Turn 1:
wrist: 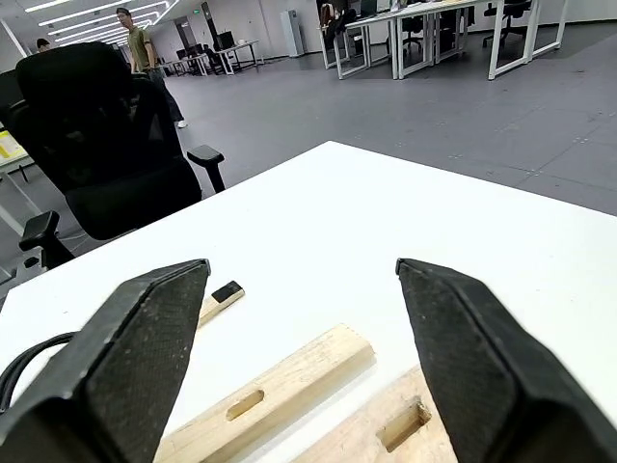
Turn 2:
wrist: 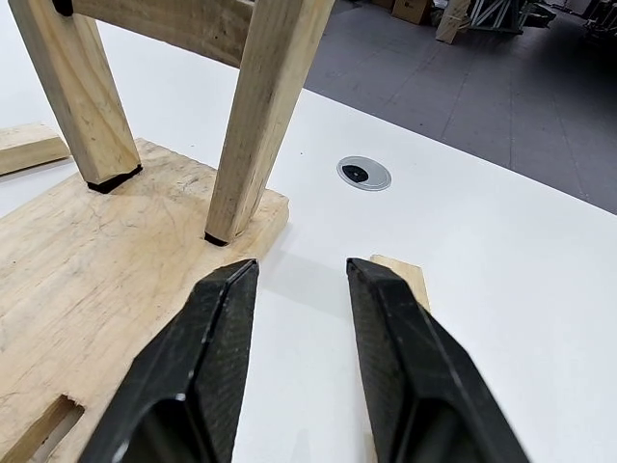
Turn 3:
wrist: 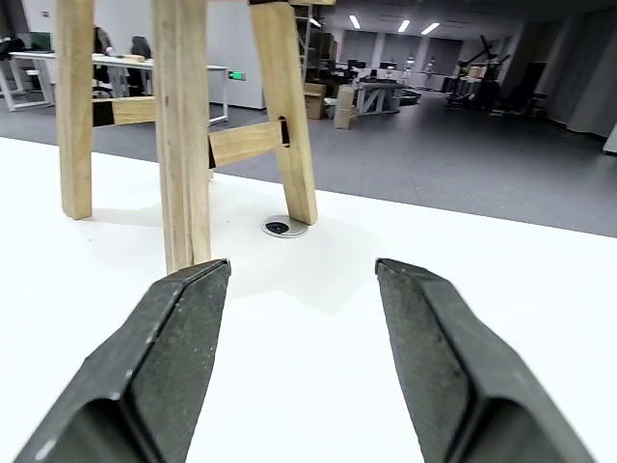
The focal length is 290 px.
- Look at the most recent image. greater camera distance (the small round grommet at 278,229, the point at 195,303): small round grommet at 278,229
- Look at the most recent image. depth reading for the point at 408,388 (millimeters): 76
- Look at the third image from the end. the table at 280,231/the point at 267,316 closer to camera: point at 267,316
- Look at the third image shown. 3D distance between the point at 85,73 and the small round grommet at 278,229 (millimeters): 265
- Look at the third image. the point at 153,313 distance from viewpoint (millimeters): 63
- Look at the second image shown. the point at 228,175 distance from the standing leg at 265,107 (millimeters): 43
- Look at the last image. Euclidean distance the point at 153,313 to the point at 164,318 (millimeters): 3
